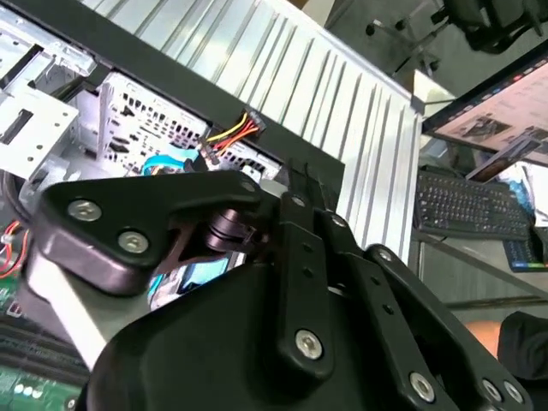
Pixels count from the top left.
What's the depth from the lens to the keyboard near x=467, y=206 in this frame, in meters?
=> 0.853
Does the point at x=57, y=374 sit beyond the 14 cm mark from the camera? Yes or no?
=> yes
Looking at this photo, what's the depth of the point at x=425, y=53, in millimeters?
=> 2438
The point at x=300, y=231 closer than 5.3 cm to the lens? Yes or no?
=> no
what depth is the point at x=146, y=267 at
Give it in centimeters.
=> 6.9
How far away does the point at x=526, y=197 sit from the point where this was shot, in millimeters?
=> 1022
